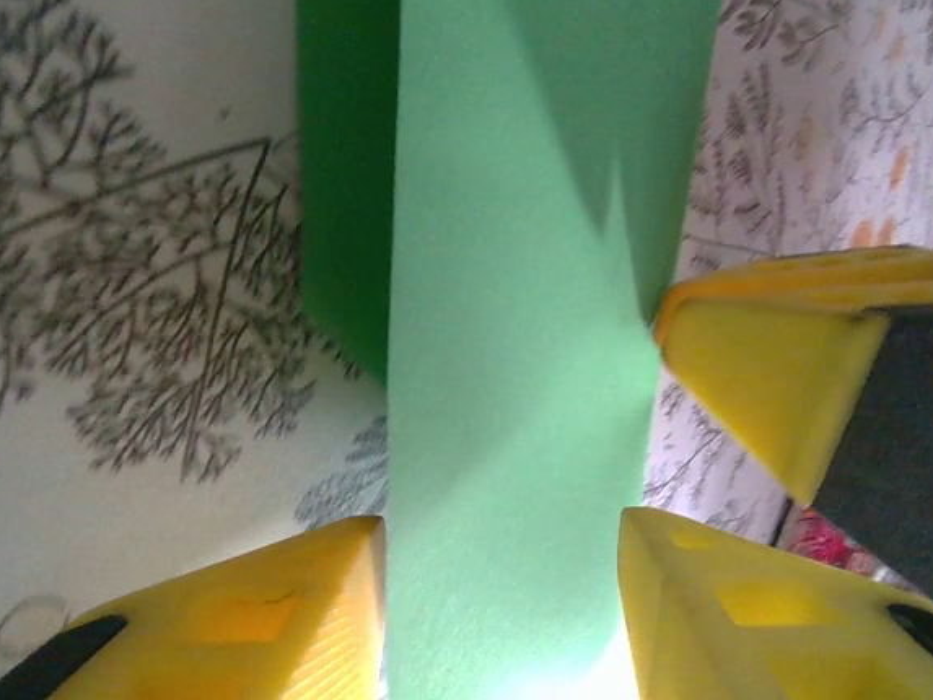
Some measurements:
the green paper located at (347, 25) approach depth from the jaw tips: 2.4 cm
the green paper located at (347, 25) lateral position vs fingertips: Left 2.1 cm
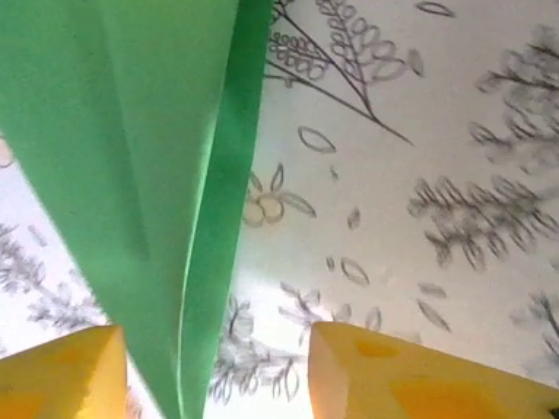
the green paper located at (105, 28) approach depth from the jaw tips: 3.4 cm
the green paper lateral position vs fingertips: Left 2.0 cm
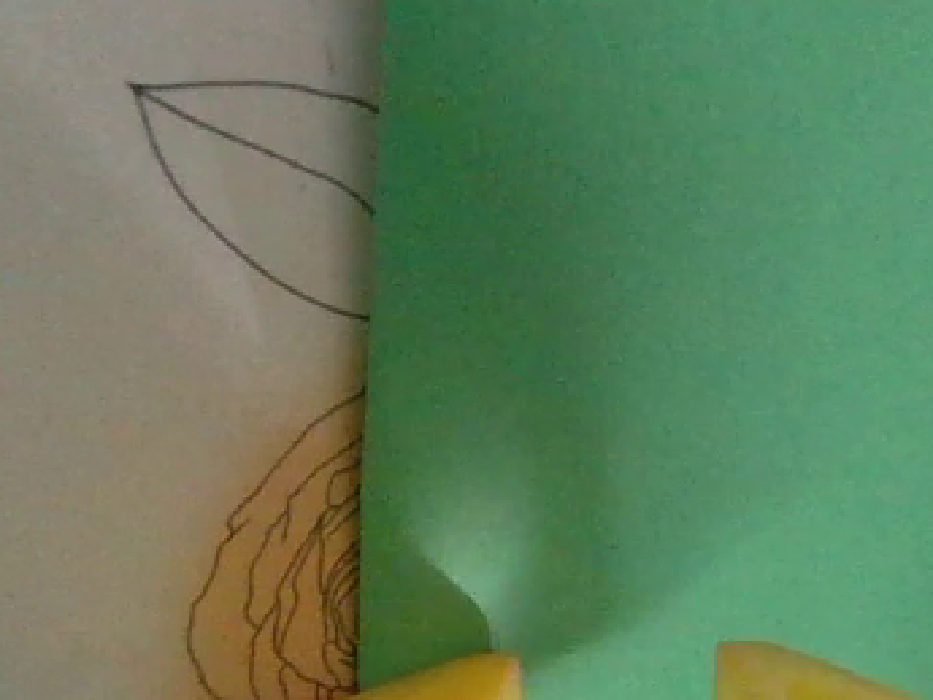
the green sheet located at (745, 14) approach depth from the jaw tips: 2.3 cm
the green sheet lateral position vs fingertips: Right 1.1 cm
